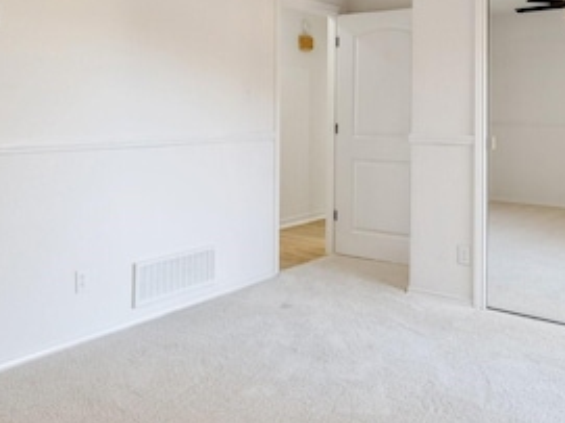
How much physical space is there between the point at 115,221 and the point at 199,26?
1.41 meters

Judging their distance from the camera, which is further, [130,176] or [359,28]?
[359,28]

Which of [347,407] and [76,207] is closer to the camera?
[347,407]

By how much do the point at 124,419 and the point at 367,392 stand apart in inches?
41.8

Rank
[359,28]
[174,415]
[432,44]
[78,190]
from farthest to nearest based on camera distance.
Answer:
[359,28] → [432,44] → [78,190] → [174,415]

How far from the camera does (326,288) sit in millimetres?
4358

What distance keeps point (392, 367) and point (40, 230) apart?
1932 millimetres

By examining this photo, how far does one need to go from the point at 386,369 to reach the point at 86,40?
2351 mm

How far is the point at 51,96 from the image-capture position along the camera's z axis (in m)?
3.05

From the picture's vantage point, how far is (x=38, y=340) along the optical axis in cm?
316

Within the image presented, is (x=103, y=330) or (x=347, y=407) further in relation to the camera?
(x=103, y=330)

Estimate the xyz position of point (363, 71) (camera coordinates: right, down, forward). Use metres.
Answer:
(0.71, -1.23, 5.01)

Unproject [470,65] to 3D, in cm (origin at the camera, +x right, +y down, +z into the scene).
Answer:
(124, -98, 381)

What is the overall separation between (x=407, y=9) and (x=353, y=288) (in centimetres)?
233

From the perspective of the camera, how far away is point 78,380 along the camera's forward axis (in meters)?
2.89

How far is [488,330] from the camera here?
3.59m

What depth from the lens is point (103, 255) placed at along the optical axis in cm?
342

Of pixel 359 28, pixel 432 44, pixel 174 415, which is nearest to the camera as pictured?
pixel 174 415

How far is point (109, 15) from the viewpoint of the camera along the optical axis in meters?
3.25

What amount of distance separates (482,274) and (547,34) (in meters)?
1.58

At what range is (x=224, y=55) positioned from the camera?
403 cm

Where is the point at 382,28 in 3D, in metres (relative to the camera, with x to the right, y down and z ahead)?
(0.85, -1.57, 4.84)

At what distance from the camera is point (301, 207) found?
7.08m
